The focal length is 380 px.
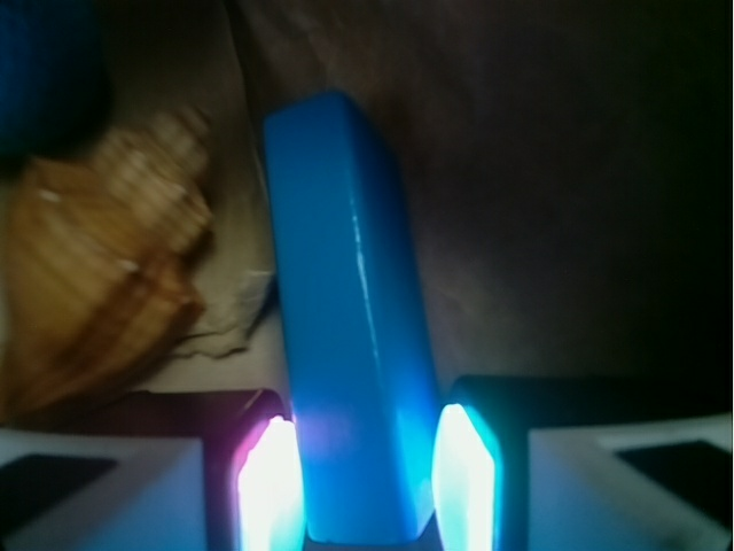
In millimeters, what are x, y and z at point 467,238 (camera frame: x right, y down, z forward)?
(22, -8, 70)

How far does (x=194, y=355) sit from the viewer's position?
7.6cm

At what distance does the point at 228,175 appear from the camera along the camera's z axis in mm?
82

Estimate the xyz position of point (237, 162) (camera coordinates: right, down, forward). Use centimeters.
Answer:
(-2.4, -2.6, 8.2)

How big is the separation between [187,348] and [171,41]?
2.96 inches

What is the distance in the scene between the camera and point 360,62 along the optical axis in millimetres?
76

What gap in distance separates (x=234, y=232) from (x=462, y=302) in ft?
0.159

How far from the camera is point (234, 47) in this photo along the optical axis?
0.090 meters

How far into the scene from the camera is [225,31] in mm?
90

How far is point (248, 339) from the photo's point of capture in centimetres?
7.7

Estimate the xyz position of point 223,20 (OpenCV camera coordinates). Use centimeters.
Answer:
(-3.1, -6.5, 9.0)

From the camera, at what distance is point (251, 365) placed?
0.078 m

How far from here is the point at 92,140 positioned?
0.083m

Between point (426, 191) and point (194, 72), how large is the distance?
0.208ft

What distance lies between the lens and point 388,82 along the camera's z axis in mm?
72

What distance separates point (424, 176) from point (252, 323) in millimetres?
45

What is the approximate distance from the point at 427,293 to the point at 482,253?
0.013m

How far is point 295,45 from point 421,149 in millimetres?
42
